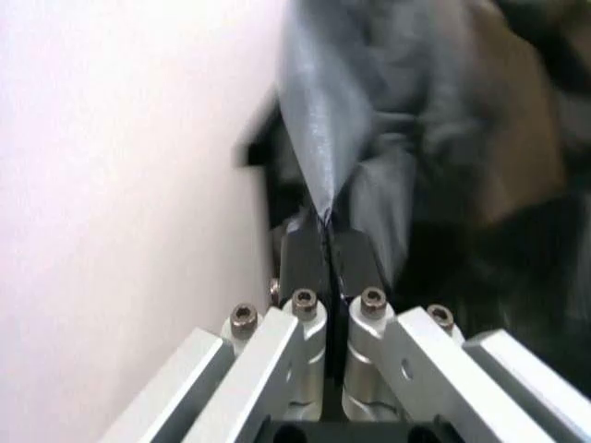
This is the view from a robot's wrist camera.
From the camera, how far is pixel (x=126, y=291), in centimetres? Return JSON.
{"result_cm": 23}
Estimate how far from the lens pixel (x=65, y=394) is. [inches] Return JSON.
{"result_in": 9}
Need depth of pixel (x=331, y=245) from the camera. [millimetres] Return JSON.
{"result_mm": 114}
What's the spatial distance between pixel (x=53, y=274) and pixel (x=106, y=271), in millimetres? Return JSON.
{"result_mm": 32}
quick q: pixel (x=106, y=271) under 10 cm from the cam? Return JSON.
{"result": false}
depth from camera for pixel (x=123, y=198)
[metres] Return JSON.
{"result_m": 0.22}
